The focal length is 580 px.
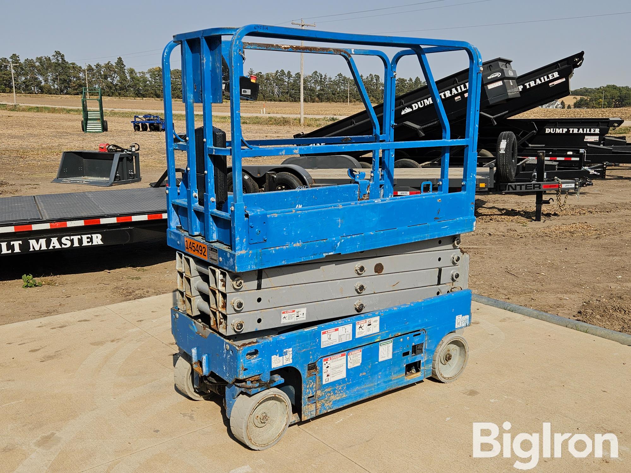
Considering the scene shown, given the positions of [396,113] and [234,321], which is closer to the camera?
[234,321]

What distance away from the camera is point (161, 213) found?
25.2 feet

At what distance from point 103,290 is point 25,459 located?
381 centimetres

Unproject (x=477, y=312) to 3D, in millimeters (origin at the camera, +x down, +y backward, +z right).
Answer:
(793, -6066, 1683)

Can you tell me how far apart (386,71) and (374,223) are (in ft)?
5.37

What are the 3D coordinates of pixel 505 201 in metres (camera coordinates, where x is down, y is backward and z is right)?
(-0.85, -14.03, 4.57)

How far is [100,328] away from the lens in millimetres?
5625

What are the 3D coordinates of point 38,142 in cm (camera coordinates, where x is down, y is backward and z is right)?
(-441, -2722, -1294)

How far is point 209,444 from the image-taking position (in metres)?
3.66

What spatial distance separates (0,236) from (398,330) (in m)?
4.98

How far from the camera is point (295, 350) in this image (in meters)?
3.68

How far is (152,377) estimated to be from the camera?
15.1ft

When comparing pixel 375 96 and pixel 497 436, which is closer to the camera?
pixel 497 436

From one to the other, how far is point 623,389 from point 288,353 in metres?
2.63

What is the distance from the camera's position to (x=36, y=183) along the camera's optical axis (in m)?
15.5

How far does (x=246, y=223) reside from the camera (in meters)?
3.31

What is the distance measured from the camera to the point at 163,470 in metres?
3.37

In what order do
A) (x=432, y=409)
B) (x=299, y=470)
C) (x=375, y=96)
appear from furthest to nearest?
(x=375, y=96) > (x=432, y=409) > (x=299, y=470)

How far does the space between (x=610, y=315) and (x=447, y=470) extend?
3651mm

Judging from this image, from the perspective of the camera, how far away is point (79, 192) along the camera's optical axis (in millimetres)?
9727

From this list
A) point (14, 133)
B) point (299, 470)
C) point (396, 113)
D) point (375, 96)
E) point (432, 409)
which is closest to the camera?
point (299, 470)

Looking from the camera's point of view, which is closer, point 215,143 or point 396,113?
point 215,143

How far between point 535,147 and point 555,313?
29.5 feet
